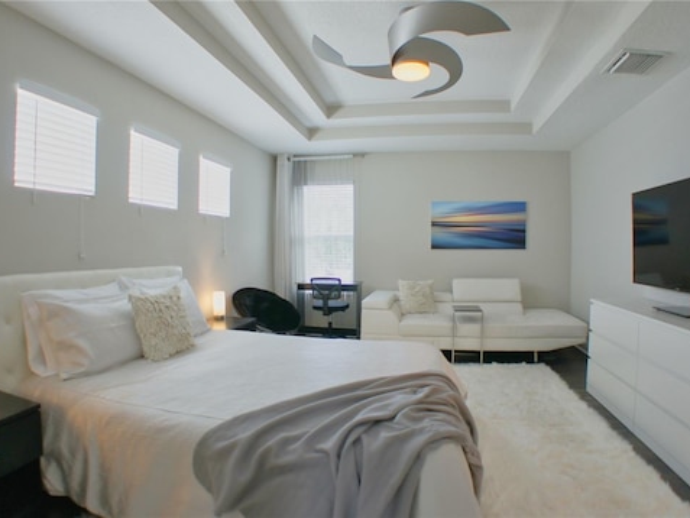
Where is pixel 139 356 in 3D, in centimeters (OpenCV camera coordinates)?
(-126, 60, 215)

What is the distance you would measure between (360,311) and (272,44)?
10.3 feet

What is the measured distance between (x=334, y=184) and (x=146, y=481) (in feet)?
14.1

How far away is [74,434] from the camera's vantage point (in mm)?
1598

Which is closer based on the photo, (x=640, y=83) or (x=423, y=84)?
(x=640, y=83)

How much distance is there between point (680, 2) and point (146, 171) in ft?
12.2

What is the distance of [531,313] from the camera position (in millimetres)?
4294

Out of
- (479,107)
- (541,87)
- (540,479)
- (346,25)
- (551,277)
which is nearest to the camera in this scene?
(540,479)

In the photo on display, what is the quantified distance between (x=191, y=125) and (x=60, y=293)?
82.0 inches

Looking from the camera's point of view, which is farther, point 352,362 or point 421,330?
point 421,330

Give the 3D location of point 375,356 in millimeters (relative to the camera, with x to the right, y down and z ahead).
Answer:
(202, 627, 2191)

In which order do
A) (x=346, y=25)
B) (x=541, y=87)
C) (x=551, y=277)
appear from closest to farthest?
1. (x=346, y=25)
2. (x=541, y=87)
3. (x=551, y=277)

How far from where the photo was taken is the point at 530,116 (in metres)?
3.83

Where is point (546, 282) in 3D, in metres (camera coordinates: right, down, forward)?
(2.82, 0.33, 4.69)

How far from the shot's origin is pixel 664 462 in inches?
78.2

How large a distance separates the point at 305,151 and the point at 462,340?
328 cm

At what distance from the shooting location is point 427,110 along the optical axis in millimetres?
3838

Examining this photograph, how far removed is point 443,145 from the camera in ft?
15.0

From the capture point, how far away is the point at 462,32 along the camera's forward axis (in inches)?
74.8

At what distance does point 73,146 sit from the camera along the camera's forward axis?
7.43ft

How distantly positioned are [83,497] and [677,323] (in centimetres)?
328

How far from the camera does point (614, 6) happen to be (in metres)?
2.14

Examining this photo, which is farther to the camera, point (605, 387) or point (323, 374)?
point (605, 387)
